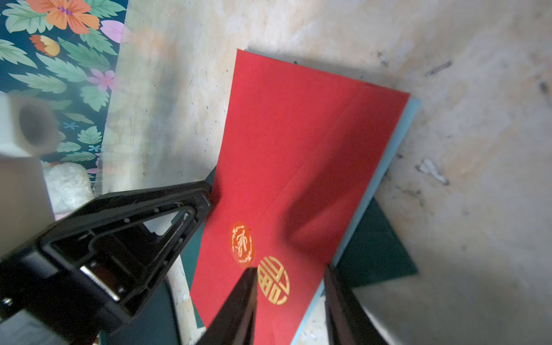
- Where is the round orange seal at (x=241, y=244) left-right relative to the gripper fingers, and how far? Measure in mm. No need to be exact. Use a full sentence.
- In the left-right direction, the round orange seal at (x=241, y=244) is displaced from the claw by 30 mm left.
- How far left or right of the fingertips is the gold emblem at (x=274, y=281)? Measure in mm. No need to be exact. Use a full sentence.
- Relative to the jaws, the side-to-side position of the gold emblem at (x=274, y=281) is 6 mm left.
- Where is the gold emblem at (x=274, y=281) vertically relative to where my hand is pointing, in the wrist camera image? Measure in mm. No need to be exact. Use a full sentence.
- Viewed through the wrist-mounted camera, the gold emblem at (x=274, y=281) is displaced vertically from the gripper's boresight by 18 mm down.
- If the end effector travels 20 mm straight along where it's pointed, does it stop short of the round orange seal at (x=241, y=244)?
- yes
